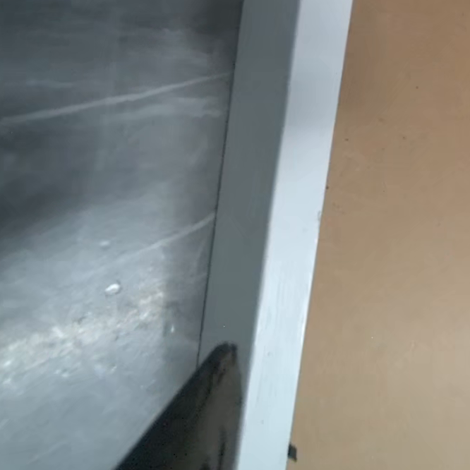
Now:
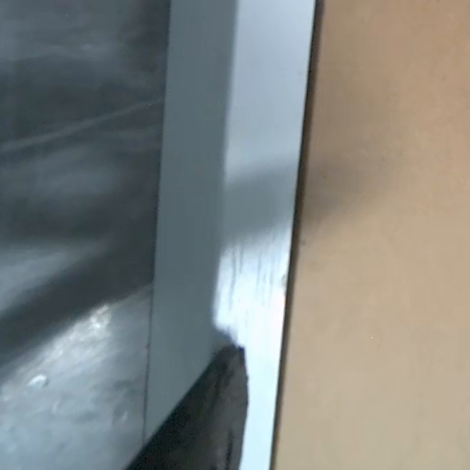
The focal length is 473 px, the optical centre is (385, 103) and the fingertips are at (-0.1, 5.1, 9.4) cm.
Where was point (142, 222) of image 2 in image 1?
[197, 171]
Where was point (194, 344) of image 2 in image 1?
[249, 261]
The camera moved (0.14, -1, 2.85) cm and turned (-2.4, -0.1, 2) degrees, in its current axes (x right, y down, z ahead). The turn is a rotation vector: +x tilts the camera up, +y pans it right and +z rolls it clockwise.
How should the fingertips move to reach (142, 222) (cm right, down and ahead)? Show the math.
Same point in image 1: (197, 171)
Lens distortion: small
With the camera's turn undone = (197, 171) rotated by (2.4, 0.1, -2) degrees = (201, 157)
Disparity in y = 157 − 222 = -65 px
Pixels from centre = 157 − 103 = 54 px
Depth = (focal length × move down − pixels from centre × move ahead) ÷ disparity = (473 × (-1) − 54 × 2.85) ÷ (-65) = (-473 − 153.9) ÷ (-65) = -626.9 ÷ (-65) = 9.6 cm
Right of the camera = (x − centre x) × depth ÷ focal length = (142 − 385) × 9.6 ÷ 473 = -4.9 cm
Down from the camera = (y − centre y) × depth ÷ focal length = (222 − 103) × 9.6 ÷ 473 = 2.4 cm
From the fingertips = (right, down, depth) − fingertips = (-4.9, 2.4, 9.6) − (-0.1, 5.1, 9.4) = (-4.8, -2.7, 0.2) cm
Between the fingers? no
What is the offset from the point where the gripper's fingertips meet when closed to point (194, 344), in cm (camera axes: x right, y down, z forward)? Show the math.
Same point in image 1: (249, 261)
Lens distortion: small
With the camera's turn undone = (249, 261) rotated by (2.4, 0.1, -2) degrees = (257, 244)
Disparity in y = 244 − 344 = -100 px
Pixels from centre = 244 − 103 = 141 px
Depth = (focal length × move down − pixels from centre × move ahead) ÷ disparity = (473 × (-1) − 141 × 2.85) ÷ (-100) = (-473 − 401.85) ÷ (-100) = -874.85 ÷ (-100) = 8.7 cm
Right of the camera ≈ -3.5 cm
Down from the camera ≈ 4.2 cm
From the fingertips = (right, down, depth) − fingertips = (-3.5, 4.2, 8.7) − (-0.1, 5.1, 9.4) = (-3.4, -0.9, -0.7) cm
Between the fingers? maybe
